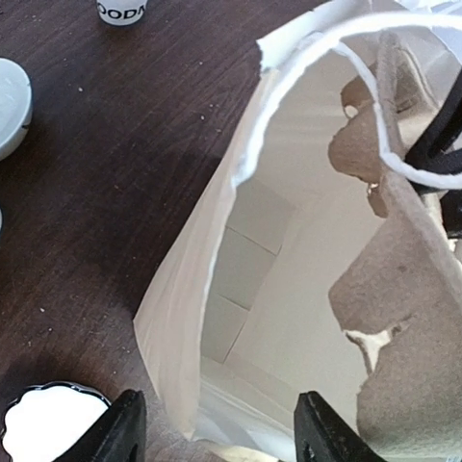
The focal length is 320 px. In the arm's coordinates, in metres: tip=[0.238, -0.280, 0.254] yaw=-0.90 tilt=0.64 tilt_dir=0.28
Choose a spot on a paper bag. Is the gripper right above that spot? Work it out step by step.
Paper bag: pixel (278, 226)
Where the gripper would land: (155, 327)
Gap right in the image ≈ 0.134 m
Gap up in the image ≈ 0.113 m
Image right, in the arm's axes = (cos(yaw), sin(yaw)) = (cos(-0.90), sin(-0.90)) = (0.622, -0.783)
Image up, in the arm's axes = (-sin(yaw), cos(yaw)) = (0.783, 0.622)
Move = gap right · image right + gap up · image up = 0.134 · (0.622, -0.783) + 0.113 · (0.783, 0.622) = (0.172, -0.035) m
Goal = tip + move = (0.238, -0.280) + (0.172, -0.035) = (0.410, -0.315) m
Length of the move = √(0.172² + (-0.035)²) = 0.176 m
Lined up (within 0.02 m)? 0.176 ≥ 0.02, so no
